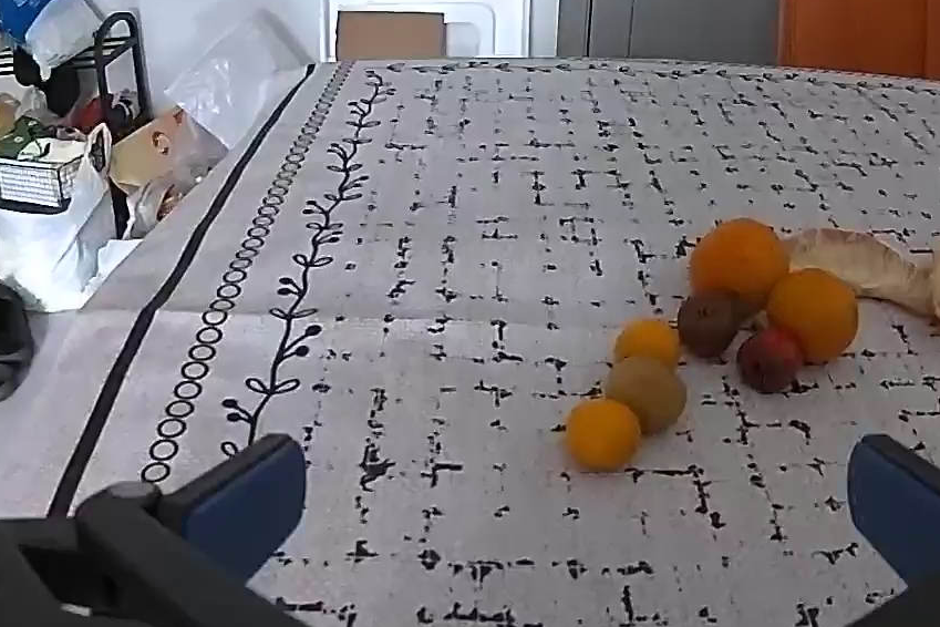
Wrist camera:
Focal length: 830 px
<question>2 centimeters wide hole, the orange located at [813, 302] pass or not</question>
<answer>no</answer>
<question>Estimate the camera's range to the dark brown fruit located at [709, 318]. [centimeters] Leave out the unit.</question>
<answer>32.0</answer>
<question>Need the farther of the orange located at [813, 302] and the rack located at [119, 33] from the camera.</question>
<answer>rack</answer>
